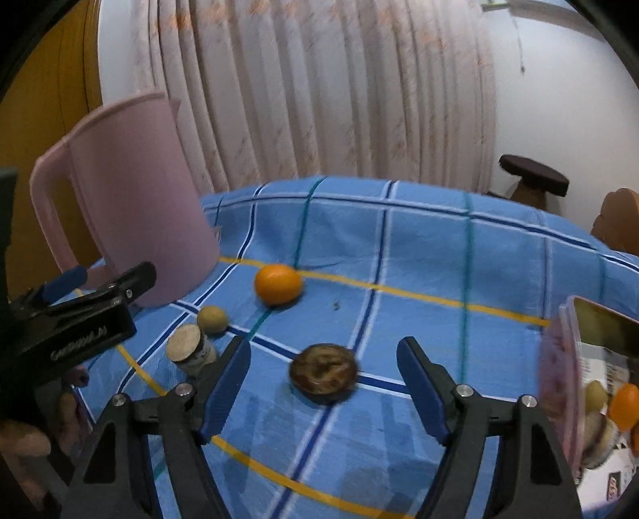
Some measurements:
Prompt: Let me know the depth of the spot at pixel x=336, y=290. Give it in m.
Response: around 0.205 m

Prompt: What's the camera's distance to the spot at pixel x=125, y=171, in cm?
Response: around 14.6 cm

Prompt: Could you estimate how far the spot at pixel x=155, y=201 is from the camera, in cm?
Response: around 18.0 cm

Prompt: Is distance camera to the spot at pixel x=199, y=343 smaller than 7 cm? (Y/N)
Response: N

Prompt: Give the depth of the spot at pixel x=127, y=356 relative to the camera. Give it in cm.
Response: around 16.4 cm

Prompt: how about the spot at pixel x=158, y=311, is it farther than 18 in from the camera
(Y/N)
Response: N

